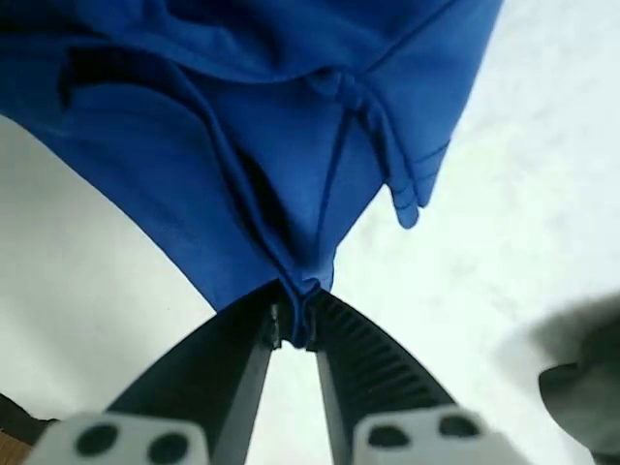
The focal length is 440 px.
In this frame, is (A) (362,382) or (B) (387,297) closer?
(A) (362,382)

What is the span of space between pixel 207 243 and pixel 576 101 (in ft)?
0.383

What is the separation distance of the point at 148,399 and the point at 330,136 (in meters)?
0.080

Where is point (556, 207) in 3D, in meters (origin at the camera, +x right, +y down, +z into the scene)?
(0.079, -0.006, 0.138)

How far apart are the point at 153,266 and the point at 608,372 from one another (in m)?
0.166

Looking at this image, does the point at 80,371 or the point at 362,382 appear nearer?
the point at 362,382

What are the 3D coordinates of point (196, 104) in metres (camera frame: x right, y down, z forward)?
(-0.030, -0.034, 0.123)

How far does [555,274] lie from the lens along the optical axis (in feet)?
0.502

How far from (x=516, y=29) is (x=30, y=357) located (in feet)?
0.836

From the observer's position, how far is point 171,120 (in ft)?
0.418

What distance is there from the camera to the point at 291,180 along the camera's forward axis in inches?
5.01

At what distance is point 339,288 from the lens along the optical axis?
6.70 inches

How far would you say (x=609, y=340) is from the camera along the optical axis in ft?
0.501

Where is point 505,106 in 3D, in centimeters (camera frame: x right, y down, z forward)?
(5.6, -3.3, 12.2)

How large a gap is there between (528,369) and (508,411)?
0.030 meters

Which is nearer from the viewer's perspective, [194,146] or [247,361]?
[247,361]

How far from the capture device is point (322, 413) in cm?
22.1

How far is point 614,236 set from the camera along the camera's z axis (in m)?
0.141

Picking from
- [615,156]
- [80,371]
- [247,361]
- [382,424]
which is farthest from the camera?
[80,371]

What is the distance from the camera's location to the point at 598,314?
16.1 cm

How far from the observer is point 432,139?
0.123m

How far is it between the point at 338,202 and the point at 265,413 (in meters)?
0.144

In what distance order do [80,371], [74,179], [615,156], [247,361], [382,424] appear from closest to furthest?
[382,424], [247,361], [615,156], [74,179], [80,371]
